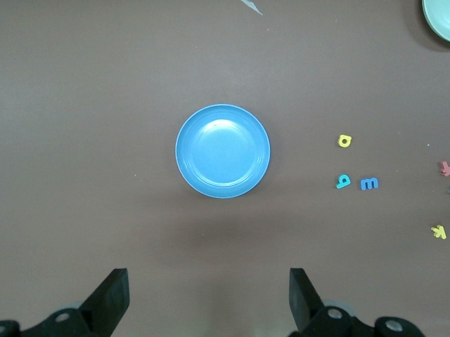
### Quick check: fingertips to the blue plate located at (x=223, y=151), along the approach axis, how far? Answer in a sentence.
Ignoring sideways offset, the blue plate is ahead of the fingertips along the gripper's pointing direction by 43.0 cm.

### How far above or below the gripper's pointing line is the blue plate in the wrist camera image? Answer in a sentence.
For the arm to point straight at the blue plate, its up/down shift in the gripper's own frame is 6.8 cm up.

### How far do the fingertips need to slide left or right to match up with the blue plate? Answer in a sentence.
With respect to the gripper tips, the lateral displacement of the blue plate is 0.1 cm right.

